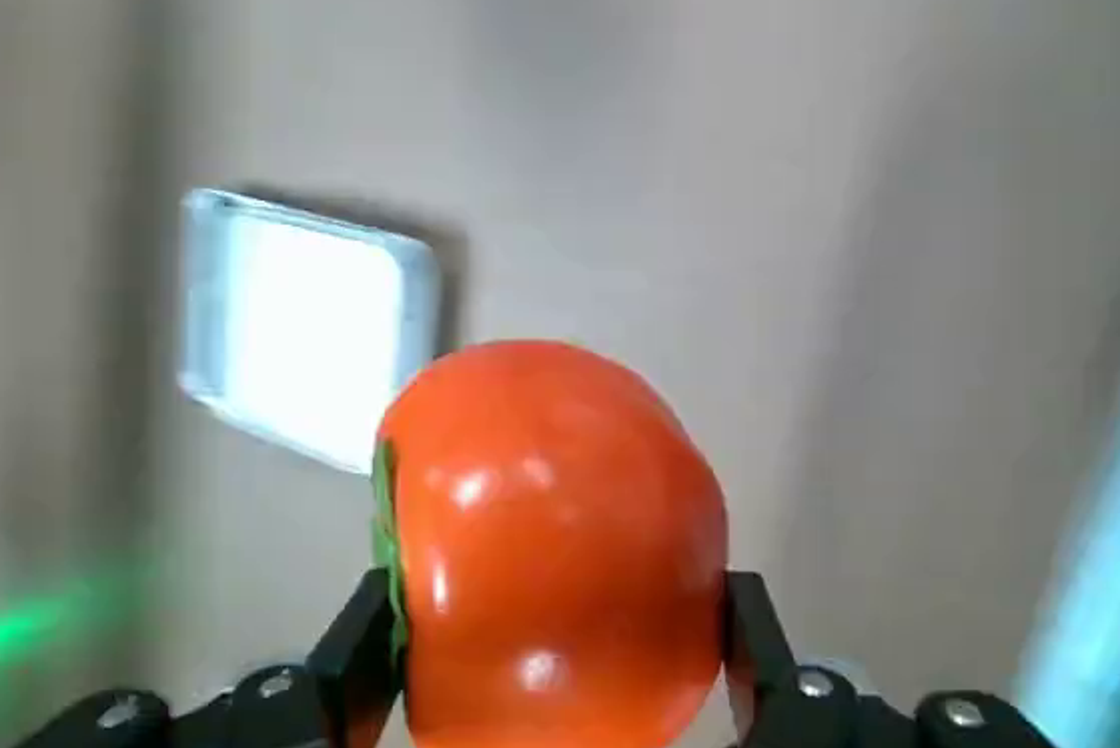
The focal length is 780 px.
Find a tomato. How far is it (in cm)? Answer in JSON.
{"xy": [562, 536], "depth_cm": 12.4}
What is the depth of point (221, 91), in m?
0.503
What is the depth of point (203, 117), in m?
0.513
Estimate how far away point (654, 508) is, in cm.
13.0
